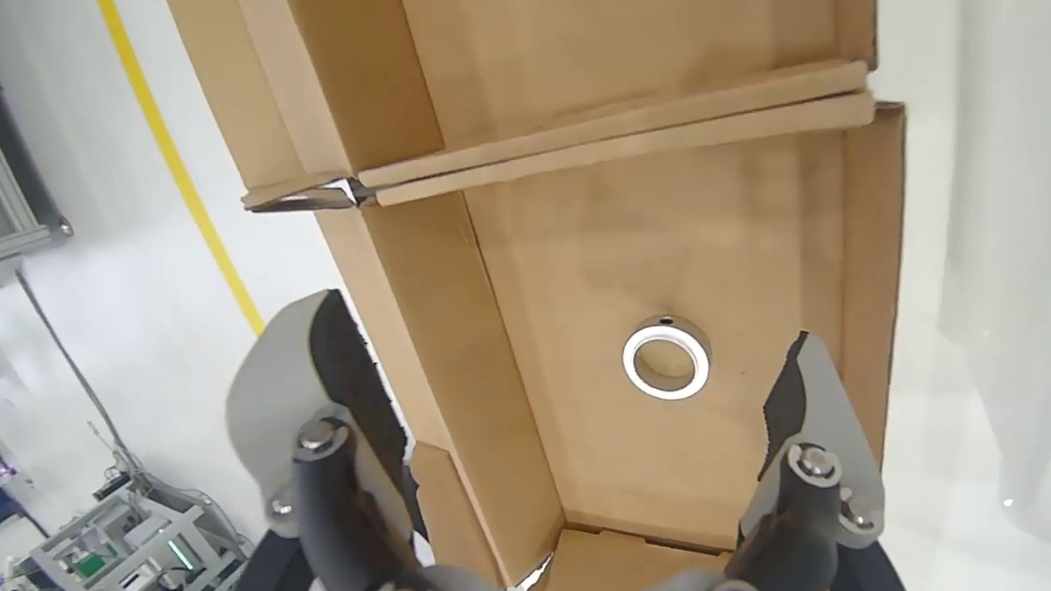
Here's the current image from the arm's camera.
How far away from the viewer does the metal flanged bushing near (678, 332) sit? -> The metal flanged bushing near (678, 332) sits about 24.5 cm away.
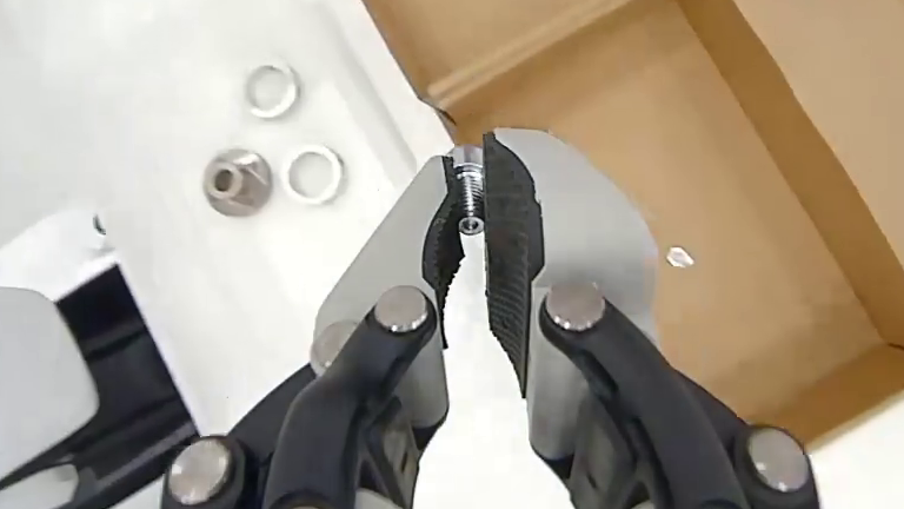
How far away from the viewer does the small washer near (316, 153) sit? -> The small washer near (316, 153) sits about 46.5 cm away.
